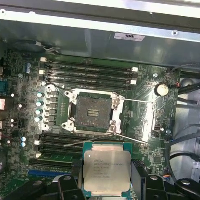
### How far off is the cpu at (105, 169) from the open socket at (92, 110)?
0.146 m

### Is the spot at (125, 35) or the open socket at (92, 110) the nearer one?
The spot at (125, 35)

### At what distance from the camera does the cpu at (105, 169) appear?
0.145 m

